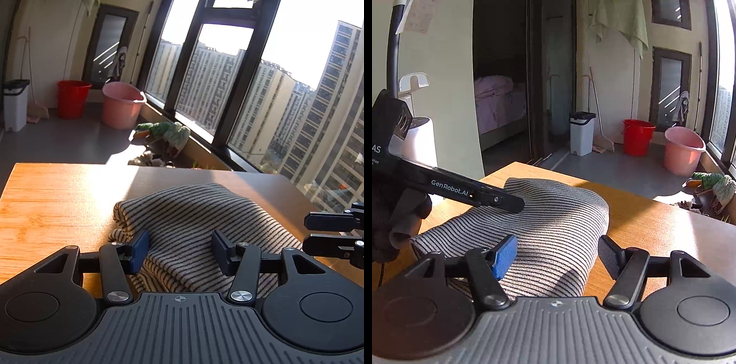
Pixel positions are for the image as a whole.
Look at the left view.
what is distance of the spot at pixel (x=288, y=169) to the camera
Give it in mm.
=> 1077
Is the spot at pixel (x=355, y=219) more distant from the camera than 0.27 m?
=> No
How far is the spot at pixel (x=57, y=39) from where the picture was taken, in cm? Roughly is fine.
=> 135
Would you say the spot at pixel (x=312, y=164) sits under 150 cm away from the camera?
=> Yes
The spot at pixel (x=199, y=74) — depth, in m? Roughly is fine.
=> 1.53
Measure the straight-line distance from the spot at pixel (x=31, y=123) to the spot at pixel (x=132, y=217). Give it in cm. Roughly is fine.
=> 188
